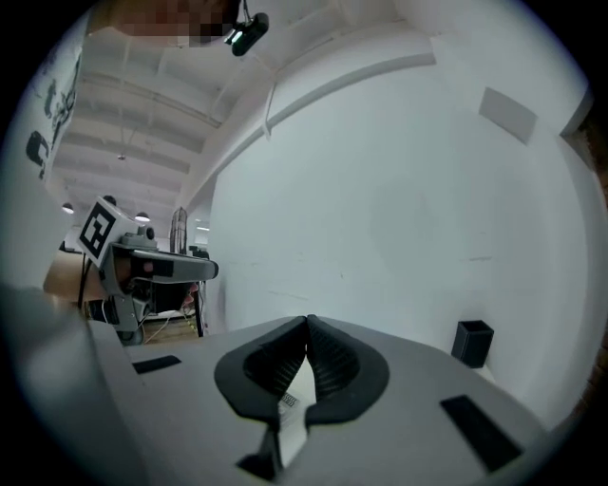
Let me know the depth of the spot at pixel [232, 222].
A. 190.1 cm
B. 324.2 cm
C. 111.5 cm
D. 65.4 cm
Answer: C.
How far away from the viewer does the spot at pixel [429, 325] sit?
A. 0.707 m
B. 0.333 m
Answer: B.
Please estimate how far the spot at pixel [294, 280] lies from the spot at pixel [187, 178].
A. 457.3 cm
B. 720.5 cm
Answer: A.
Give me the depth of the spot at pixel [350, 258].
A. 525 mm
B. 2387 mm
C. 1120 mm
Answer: A.
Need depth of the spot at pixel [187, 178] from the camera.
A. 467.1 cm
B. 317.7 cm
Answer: B.
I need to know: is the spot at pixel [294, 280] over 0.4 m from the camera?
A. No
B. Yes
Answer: B.
